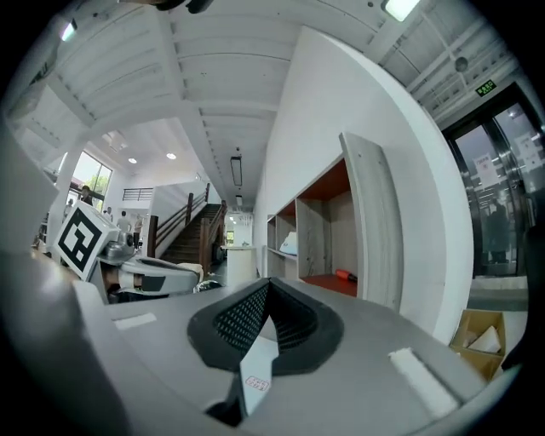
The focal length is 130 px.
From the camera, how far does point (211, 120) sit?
1.68 metres

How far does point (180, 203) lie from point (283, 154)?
4519 mm

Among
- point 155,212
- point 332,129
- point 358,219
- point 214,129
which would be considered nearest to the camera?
point 358,219

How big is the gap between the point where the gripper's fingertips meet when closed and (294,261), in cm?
73.0

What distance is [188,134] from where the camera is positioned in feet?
5.47

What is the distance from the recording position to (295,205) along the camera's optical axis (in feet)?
1.76

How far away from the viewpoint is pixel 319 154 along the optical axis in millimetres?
536

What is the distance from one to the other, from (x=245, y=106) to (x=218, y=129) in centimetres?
83.7

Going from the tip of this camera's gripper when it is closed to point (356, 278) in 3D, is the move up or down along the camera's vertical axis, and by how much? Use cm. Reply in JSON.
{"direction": "down", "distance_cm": 11.6}

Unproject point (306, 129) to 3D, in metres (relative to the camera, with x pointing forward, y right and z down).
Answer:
(0.654, 0.201, -0.499)

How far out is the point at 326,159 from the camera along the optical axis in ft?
1.59

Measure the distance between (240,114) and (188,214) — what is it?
14.324 ft

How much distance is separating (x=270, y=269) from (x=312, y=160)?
32.24 inches

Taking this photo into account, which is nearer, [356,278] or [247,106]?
[356,278]

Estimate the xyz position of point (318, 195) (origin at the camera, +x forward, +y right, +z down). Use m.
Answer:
(0.410, 0.151, -0.067)

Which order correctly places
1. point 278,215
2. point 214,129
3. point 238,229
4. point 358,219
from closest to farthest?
point 358,219, point 278,215, point 214,129, point 238,229

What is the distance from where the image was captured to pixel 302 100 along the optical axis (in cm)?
68.5

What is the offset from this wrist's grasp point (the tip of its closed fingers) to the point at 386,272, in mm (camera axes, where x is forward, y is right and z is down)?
(61, 203, 46)

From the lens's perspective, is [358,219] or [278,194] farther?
[278,194]

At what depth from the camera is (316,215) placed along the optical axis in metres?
0.44

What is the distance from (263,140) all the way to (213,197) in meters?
4.88

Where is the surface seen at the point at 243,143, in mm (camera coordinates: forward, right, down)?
(2279, -553, -1404)

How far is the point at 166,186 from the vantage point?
10.336 ft

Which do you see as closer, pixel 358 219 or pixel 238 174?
pixel 358 219

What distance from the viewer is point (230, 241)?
4.78 m

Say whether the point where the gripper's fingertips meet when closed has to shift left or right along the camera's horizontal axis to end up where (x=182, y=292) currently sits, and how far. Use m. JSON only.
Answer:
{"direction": "left", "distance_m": 0.095}

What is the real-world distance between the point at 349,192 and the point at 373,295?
0.29 metres
